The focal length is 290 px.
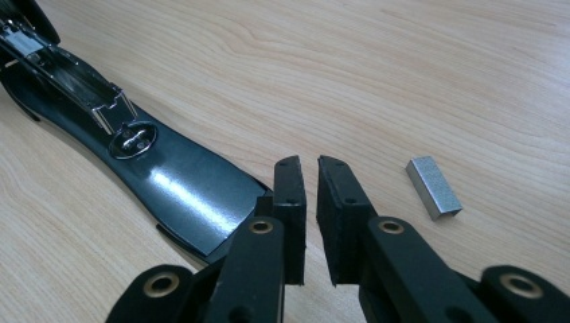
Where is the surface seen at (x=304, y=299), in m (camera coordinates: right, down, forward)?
(0.009, 0.063, 0.133)

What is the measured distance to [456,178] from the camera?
169 millimetres

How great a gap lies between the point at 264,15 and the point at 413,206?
22.1 cm

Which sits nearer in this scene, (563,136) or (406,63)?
(563,136)

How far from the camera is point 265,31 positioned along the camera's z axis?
0.261 m

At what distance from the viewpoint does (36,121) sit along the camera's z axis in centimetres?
20.1

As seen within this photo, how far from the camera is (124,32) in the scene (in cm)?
26.5

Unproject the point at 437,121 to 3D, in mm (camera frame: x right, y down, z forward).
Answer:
(103, -26, 195)

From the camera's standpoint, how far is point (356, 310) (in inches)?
5.12

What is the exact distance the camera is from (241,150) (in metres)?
0.184

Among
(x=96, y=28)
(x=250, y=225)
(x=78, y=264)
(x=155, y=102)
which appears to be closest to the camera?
(x=250, y=225)

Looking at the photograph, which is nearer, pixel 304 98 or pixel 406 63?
pixel 304 98

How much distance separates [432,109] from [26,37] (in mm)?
272

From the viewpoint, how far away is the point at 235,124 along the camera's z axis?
0.196 meters

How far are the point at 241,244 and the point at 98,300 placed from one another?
0.374ft

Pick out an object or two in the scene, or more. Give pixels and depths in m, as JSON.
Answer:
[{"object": "metal staple channel", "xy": [63, 76], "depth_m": 0.162}]

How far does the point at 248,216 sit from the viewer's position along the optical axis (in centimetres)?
14.1
